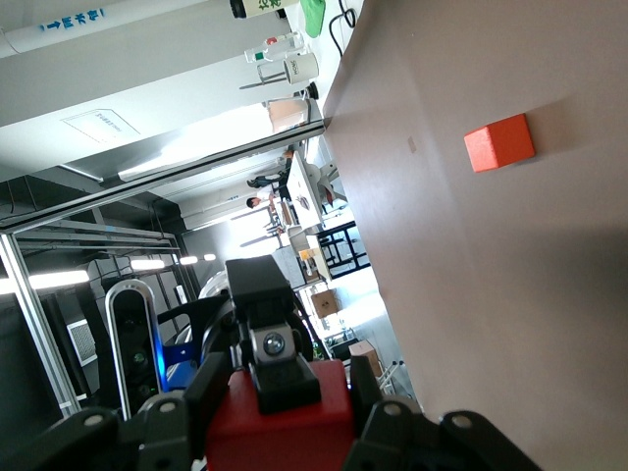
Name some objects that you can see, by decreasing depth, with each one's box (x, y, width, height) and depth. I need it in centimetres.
clear plastic bottle: [244, 31, 60, 32], 134.7 cm
white mug: [284, 53, 35, 31], 126.6 cm
red cube: [464, 114, 72, 59], 42.2 cm
red cube: [205, 360, 150, 111], 12.3 cm

